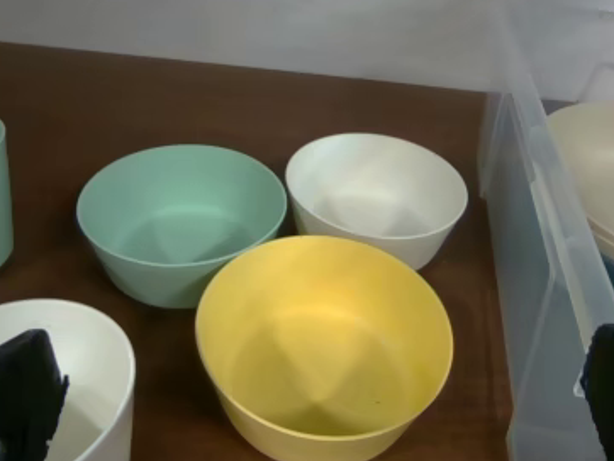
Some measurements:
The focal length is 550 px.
Forward distance along the gripper's pointing direction, fingertips to the yellow bowl at (321, 319)? Tell me briefly.

Roughly 0.167 metres.

How far left or right should I steer the arm to line up with the yellow bowl at (321, 319)? Tell me briefly.

0.004 metres left, approximately.

